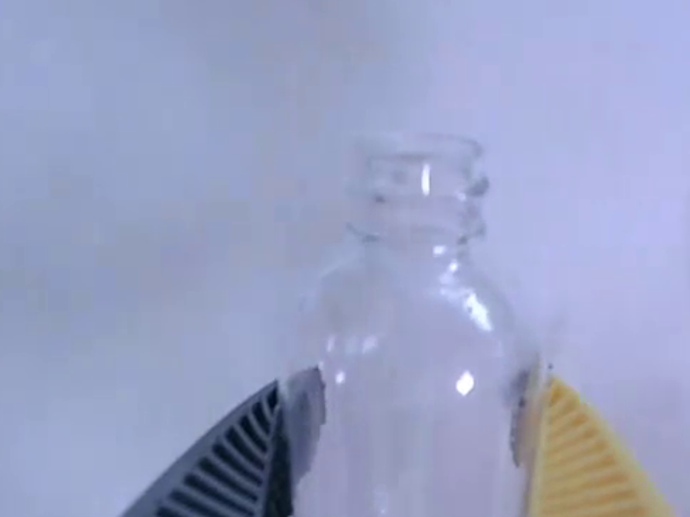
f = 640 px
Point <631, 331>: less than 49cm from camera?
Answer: Yes.
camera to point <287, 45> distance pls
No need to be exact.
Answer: 23cm.
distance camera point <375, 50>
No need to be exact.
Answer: 23cm.
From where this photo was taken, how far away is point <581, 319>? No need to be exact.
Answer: 22cm.
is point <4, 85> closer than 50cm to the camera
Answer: Yes.
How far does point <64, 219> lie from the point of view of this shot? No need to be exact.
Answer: 25cm.
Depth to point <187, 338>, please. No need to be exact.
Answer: 25cm.
